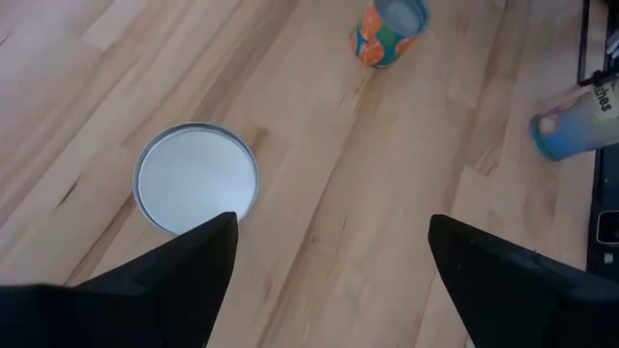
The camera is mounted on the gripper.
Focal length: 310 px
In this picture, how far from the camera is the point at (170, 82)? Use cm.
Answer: 28.4
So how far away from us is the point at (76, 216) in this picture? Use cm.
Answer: 23.7
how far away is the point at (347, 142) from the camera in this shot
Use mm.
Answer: 323
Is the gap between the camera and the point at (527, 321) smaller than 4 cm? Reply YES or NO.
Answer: NO
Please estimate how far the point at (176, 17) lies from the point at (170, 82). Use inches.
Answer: 2.8
